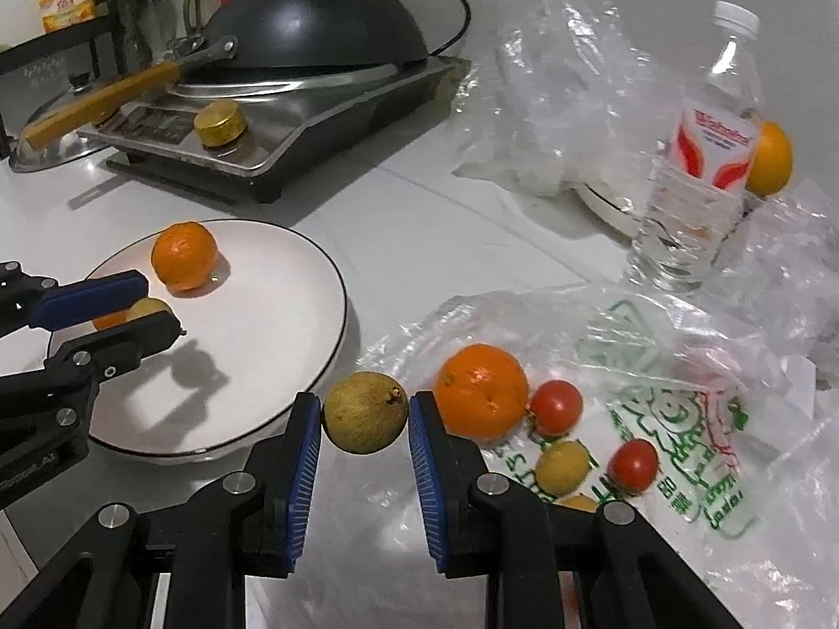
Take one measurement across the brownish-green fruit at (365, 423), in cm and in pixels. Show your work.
Physical span: about 2.5 cm
Edges: (365, 371), (365, 454)
Span in pixels = 454 - 371 = 83 px
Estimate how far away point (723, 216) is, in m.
0.191
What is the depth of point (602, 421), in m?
0.196
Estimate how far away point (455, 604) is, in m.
0.132
